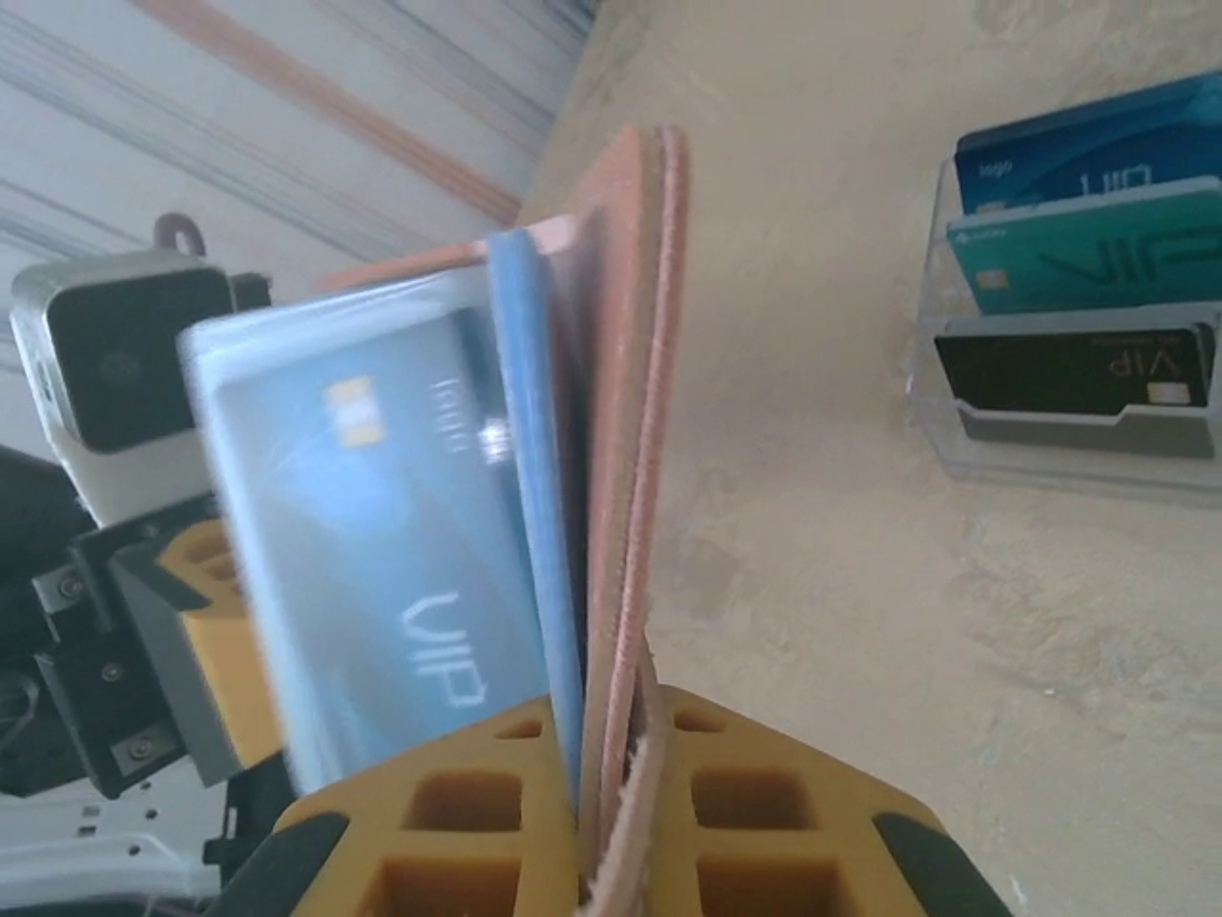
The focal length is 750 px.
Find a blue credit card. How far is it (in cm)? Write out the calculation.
Pixel: (1156, 134)
Edge pixels: (1085, 103), (1100, 192)
Apparent size = sqrt((1100 - 1085)**2 + (192 - 103)**2) = 90 px
Actual size ~ 3.1 cm
Distance from the camera = focal length * actual size / apparent size = 750 * 3.1 / 90 = 25.8 cm
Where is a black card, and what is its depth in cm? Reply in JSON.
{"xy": [1075, 371], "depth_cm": 26.2}
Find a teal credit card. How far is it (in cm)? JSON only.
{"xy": [1138, 247], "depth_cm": 25.0}
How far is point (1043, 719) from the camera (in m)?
0.27
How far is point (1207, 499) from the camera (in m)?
0.26
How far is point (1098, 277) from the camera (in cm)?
26.5
